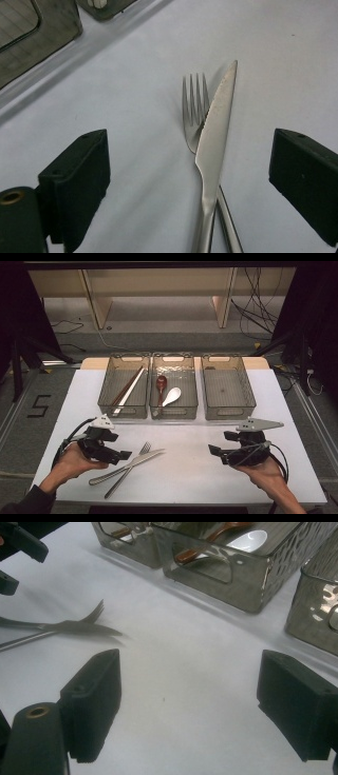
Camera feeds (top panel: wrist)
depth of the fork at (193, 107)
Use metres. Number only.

0.190

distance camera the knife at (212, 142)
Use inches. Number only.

7.0

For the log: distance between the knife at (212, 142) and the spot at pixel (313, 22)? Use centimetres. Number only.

19.2

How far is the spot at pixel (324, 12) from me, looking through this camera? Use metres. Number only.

0.258

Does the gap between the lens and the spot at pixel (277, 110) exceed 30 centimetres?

No.

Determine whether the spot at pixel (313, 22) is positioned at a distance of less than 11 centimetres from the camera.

No.

